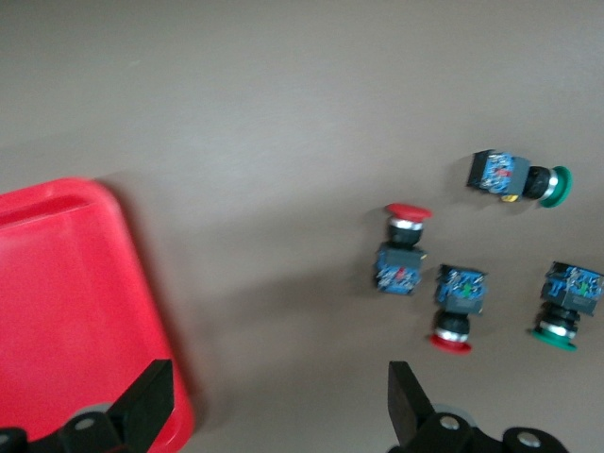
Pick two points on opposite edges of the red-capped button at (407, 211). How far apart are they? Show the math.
Real size ≈ 3.9 cm
Edge pixels: (386, 207), (430, 217)
Apparent size = √((430 - 386)² + (217 - 207)²) = 45 px
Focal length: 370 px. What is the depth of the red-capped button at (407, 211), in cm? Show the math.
Depth = focal length · real size / apparent size = 370 · 3.9 / 45 = 32.1 cm
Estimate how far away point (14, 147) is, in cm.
31.5
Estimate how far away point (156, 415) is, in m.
0.134
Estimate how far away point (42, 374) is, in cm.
34.2
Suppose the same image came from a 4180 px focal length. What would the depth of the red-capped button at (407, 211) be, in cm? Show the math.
Depth = focal length · real size / apparent size = 4180 · 3.9 / 45 = 362.3 cm
